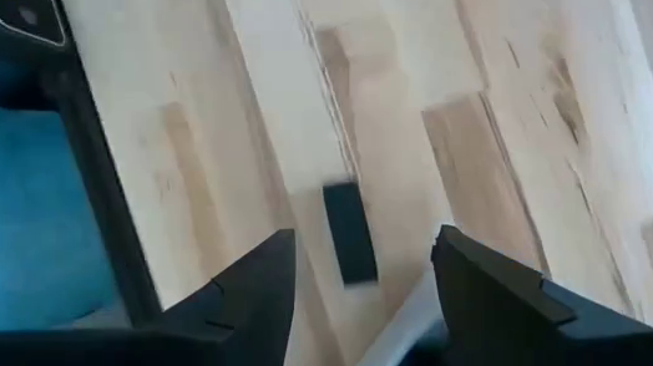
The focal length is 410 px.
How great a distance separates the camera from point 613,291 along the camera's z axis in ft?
0.762

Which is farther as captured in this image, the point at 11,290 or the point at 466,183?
the point at 11,290

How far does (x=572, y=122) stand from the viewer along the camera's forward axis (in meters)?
0.229

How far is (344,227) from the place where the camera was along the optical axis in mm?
226

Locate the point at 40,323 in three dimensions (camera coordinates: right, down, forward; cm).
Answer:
(-26.9, 13.2, 38.2)

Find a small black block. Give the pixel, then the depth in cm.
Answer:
[349,233], 22.6 cm

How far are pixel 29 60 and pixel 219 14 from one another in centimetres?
10.6

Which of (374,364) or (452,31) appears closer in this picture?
(374,364)

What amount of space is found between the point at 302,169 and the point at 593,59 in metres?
0.179

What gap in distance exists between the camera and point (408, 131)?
234mm

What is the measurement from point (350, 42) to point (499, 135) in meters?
0.101

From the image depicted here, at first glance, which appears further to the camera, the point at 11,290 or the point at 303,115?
the point at 11,290

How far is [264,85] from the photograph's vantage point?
0.237 meters

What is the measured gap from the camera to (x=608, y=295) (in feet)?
0.763

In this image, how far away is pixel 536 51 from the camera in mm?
228

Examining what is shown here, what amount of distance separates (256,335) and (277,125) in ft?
0.594

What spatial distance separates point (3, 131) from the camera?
1.208 feet

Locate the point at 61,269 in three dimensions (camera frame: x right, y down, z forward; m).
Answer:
(-0.239, 0.078, 0.366)
